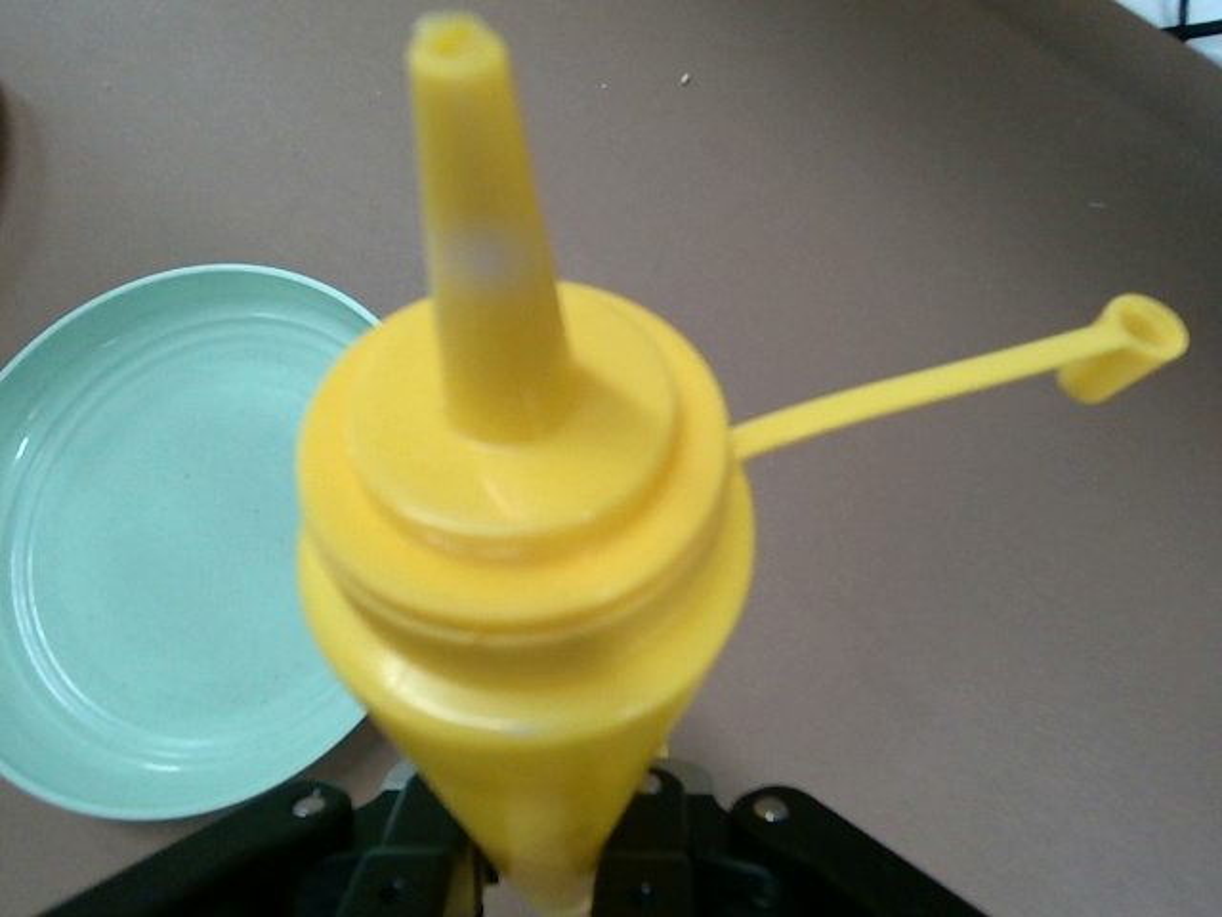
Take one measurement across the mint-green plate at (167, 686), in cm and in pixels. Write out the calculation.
Real size ~ 19.7 cm
Edge pixels: (188, 268), (188, 814)
Apparent size = 814 - 268 = 546 px
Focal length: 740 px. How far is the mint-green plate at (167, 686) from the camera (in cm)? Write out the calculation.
Distance from the camera = focal length * real size / apparent size = 740 * 19.7 / 546 = 26.7 cm
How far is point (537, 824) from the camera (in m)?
0.088
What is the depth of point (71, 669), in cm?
26.5
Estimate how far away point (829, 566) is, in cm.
26.3
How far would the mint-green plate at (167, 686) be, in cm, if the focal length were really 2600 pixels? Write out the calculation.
Distance from the camera = focal length * real size / apparent size = 2600 * 19.7 / 546 = 93.8 cm
